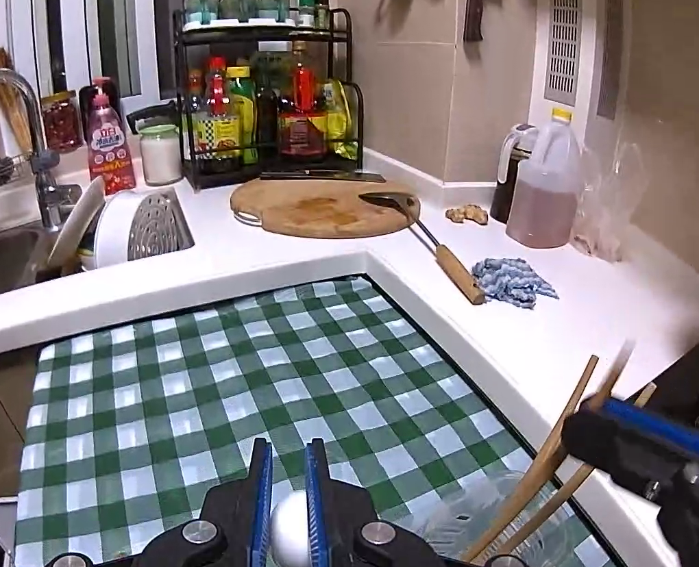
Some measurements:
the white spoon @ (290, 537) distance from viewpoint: 10 centimetres.
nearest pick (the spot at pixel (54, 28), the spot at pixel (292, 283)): The spot at pixel (292, 283).
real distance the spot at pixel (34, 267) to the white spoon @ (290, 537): 73 centimetres.
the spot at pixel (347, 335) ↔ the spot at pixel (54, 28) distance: 106 centimetres.
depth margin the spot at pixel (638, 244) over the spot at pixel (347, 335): 21 centimetres.
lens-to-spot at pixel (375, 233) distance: 67 centimetres.
